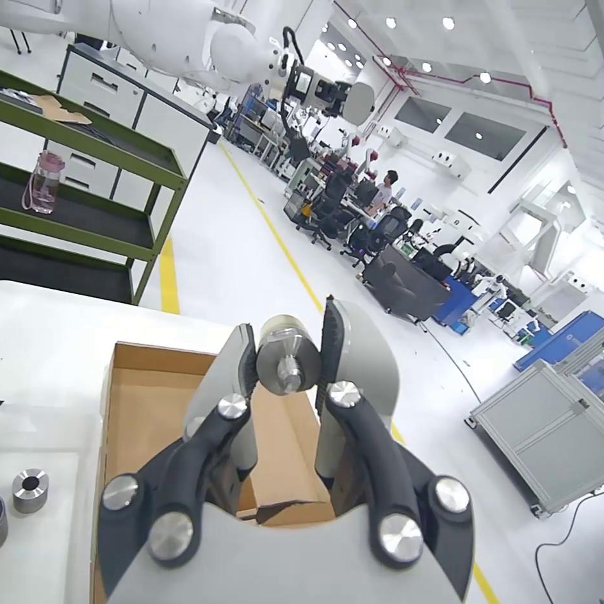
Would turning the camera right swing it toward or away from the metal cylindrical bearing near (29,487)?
Away from.
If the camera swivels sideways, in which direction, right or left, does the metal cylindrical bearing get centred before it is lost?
Left.
